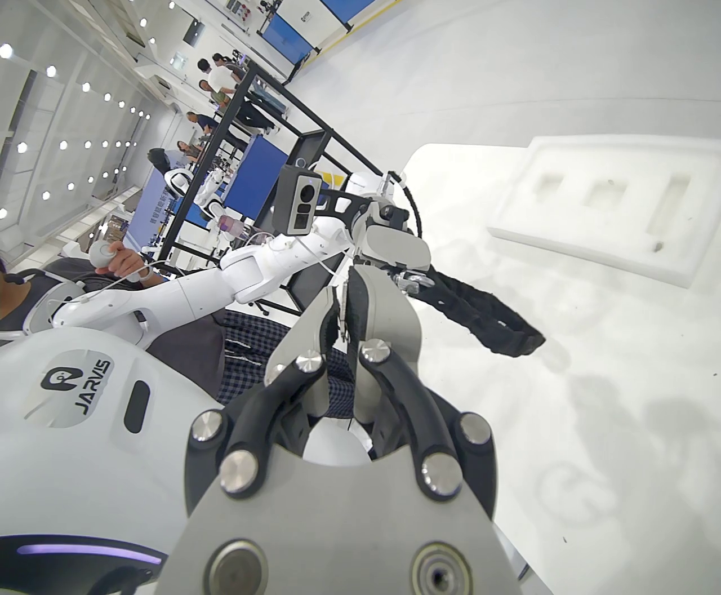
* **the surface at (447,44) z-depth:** 2.0 m
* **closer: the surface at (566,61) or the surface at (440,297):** The surface at (440,297)
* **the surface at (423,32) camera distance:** 2.4 m
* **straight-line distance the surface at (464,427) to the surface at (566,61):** 2.0 m
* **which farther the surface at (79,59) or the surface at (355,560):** The surface at (79,59)
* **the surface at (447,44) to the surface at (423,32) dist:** 0.6 m
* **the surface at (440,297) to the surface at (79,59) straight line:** 6.8 m
